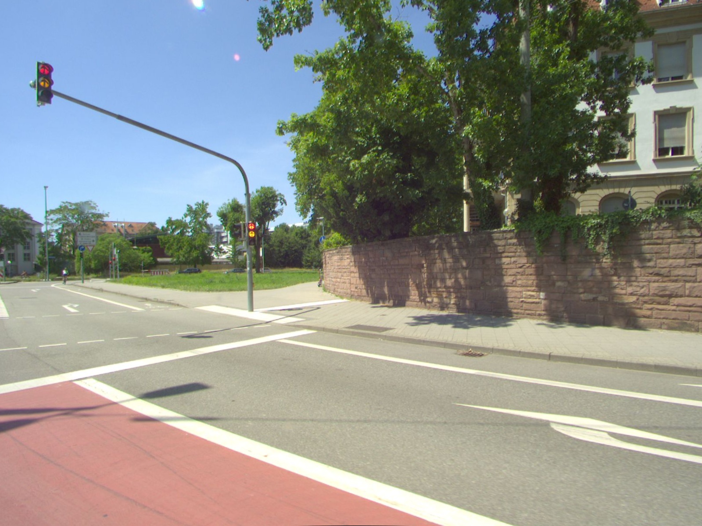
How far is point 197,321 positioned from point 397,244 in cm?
717

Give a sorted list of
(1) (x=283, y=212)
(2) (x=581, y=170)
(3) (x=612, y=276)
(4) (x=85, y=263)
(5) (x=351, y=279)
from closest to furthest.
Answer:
(3) (x=612, y=276), (2) (x=581, y=170), (5) (x=351, y=279), (1) (x=283, y=212), (4) (x=85, y=263)

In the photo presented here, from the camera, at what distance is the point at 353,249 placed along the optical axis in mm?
18708

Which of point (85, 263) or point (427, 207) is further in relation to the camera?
point (85, 263)

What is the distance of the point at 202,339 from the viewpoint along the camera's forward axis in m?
9.75

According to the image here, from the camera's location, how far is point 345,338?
9914mm

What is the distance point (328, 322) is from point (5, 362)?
7.04 meters

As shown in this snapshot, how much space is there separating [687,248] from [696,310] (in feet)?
4.07

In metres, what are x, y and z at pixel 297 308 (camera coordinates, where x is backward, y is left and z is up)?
(-16.21, 2.03, -1.65)

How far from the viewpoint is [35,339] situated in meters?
9.76

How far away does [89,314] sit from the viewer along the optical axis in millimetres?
14964

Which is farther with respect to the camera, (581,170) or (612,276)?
(581,170)

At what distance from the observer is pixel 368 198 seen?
16513 mm

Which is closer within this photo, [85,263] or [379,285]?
[379,285]

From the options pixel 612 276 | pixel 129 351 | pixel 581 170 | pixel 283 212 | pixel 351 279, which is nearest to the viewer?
pixel 129 351

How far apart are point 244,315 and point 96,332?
476cm

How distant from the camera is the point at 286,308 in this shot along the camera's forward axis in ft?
53.5

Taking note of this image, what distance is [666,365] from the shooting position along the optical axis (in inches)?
260

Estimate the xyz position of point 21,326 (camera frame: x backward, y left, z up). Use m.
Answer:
(-11.78, 9.01, -1.68)

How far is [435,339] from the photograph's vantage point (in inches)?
360

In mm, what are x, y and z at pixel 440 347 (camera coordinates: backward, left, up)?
(-8829, -1843, -1672)

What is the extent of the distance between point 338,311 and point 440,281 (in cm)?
359

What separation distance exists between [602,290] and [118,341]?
36.1 feet
